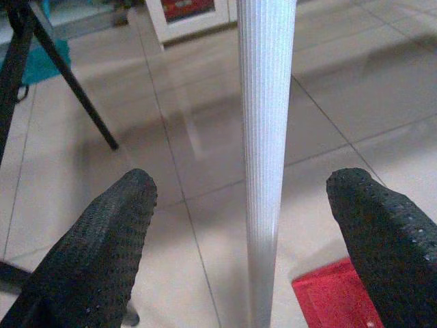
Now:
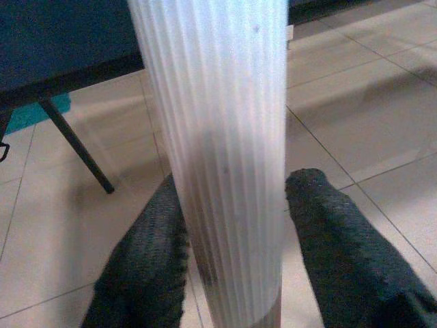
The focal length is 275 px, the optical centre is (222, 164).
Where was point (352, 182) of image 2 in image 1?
[347, 143]
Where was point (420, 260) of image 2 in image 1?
hidden
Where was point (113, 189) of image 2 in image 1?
[117, 145]
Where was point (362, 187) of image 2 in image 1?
[357, 149]
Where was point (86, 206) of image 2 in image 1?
[92, 162]
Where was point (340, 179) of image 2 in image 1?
[336, 141]
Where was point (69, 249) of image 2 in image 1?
[77, 200]
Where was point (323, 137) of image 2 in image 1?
[322, 101]
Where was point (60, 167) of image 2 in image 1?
[65, 125]
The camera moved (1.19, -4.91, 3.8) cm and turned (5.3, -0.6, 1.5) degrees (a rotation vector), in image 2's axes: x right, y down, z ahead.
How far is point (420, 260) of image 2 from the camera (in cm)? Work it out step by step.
Same point in image 1: hidden, so can't triangulate
Depth by eye ≈ 66.2 cm
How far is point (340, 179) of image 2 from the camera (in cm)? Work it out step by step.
Same point in image 1: (336, 141)
Lens distortion: small
Corrected for the turn = (336, 141) rotated by (-5.3, 0.6, -1.5) degrees = (339, 163)
Shift in y = 163 - 179 = -16 px
Pixels from centre = 163 - 164 = -1 px
Depth = (focal length * move down - pixels from centre * move ahead) / shift = (275 * (-4.91) - (-1) * 3.8) / (-16) = (-1350.25 - (-3.8)) / (-16) = -1346.45 / (-16) = 84.2 cm
